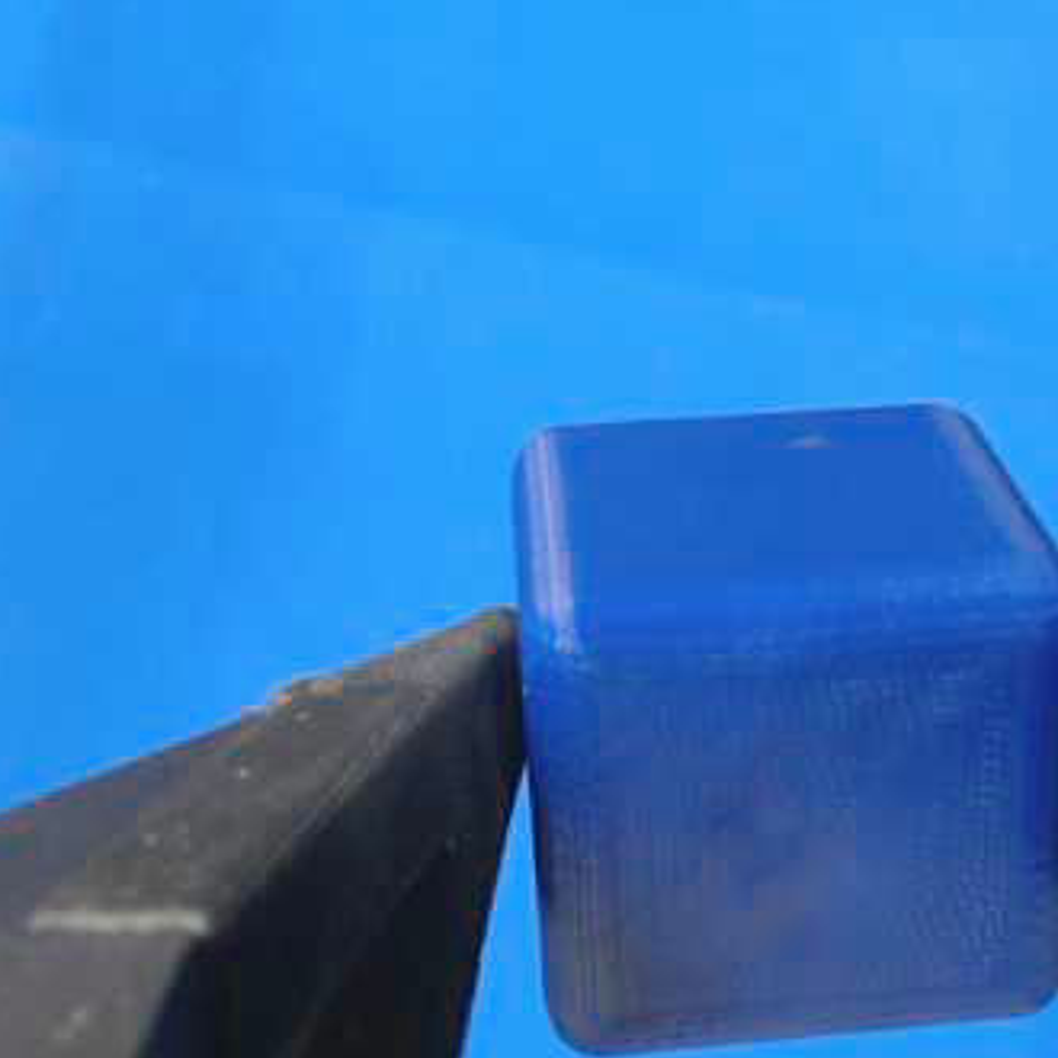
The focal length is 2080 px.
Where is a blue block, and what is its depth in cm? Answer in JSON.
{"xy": [793, 716], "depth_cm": 13.7}
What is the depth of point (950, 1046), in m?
0.436
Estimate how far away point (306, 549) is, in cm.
46.5
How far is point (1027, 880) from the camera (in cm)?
14.4
